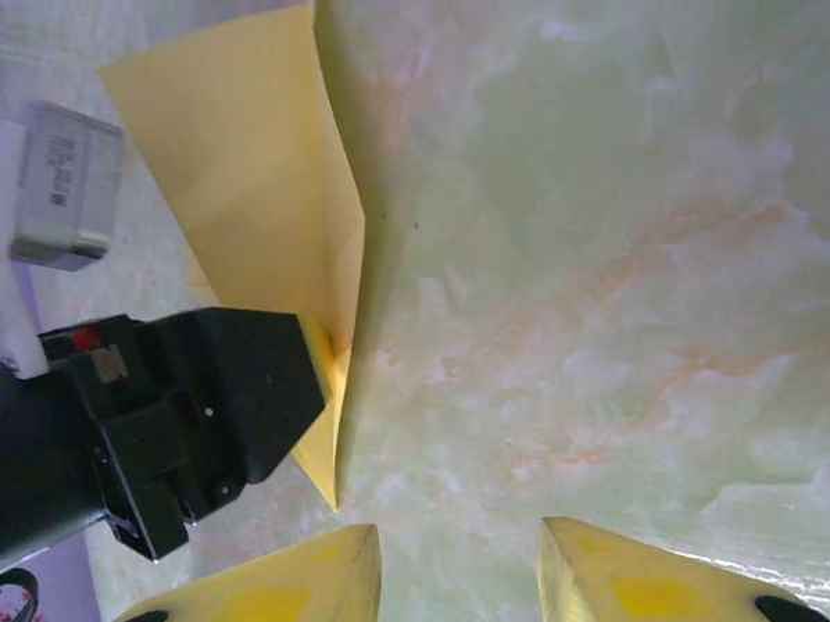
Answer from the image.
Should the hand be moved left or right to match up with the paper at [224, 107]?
left

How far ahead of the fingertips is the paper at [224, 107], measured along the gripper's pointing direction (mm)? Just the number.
160

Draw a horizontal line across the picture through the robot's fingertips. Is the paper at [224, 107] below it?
no

